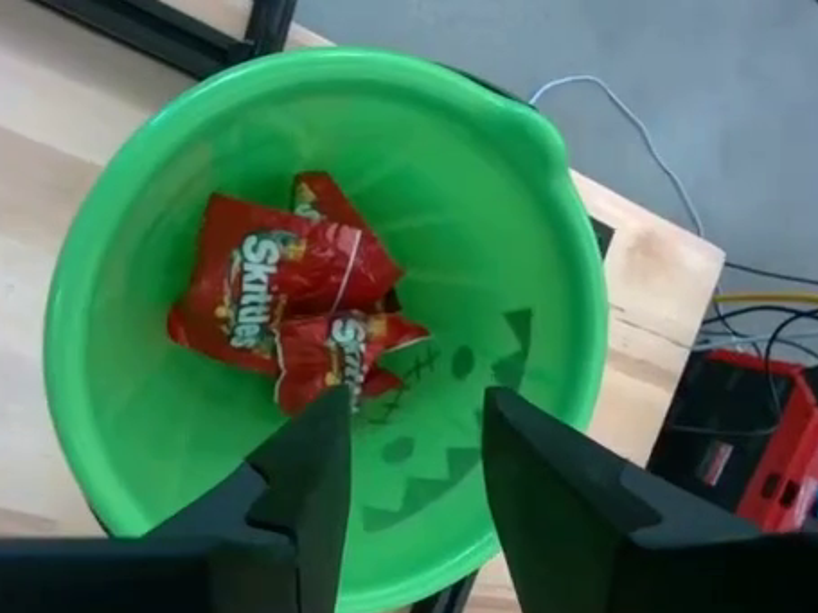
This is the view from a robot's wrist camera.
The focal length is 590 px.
Compared with the fingertips, the red candy wrapper @ column 283, row 263 sits off to the side by 4.8 cm left.
Taken left-right from the claw, the green basket @ column 443, row 155 is located 1.3 cm right.
To be level with the red candy wrapper @ column 283, row 263, the gripper must still advance 13.5 cm.
The approach depth from the fingertips to the green basket @ column 443, row 155 is about 11.1 cm.
In end-effector coordinates, the vertical delta from the gripper's pointing axis to the green basket @ column 443, row 155 is 3.8 cm up.
